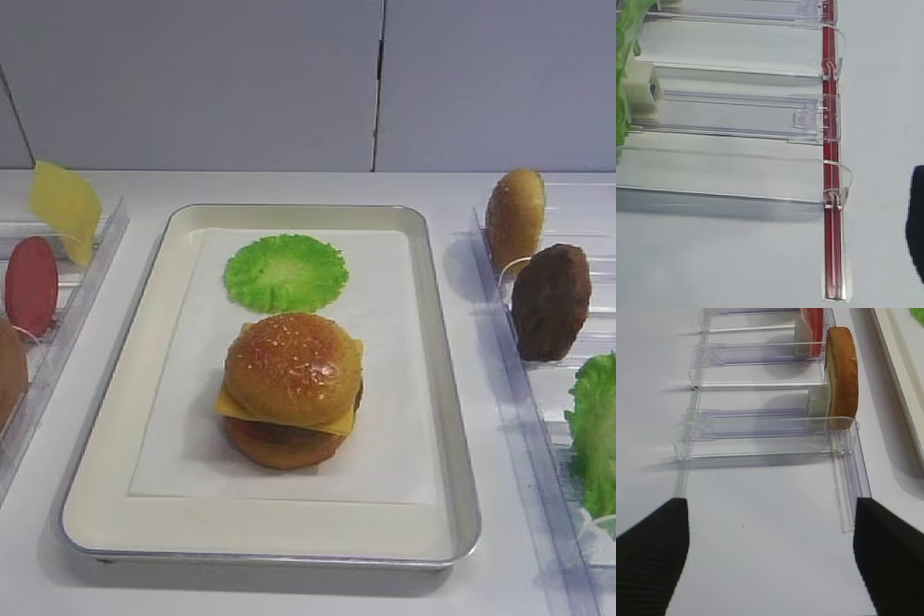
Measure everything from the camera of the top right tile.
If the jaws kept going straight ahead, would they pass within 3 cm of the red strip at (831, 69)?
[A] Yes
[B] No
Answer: B
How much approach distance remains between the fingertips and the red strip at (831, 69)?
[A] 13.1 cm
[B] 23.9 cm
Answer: B
